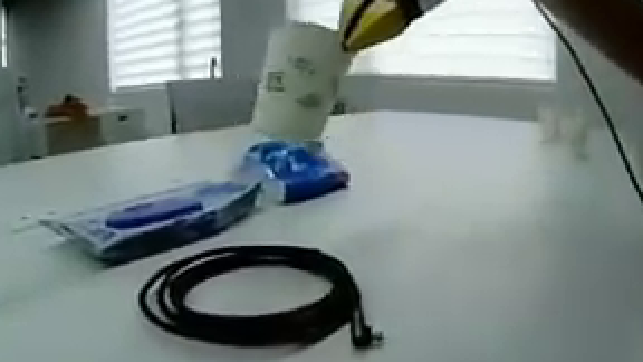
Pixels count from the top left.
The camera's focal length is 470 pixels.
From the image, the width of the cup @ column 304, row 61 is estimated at 6 cm.
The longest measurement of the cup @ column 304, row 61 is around 9 cm.
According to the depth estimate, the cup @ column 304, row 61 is 32 cm from the camera.
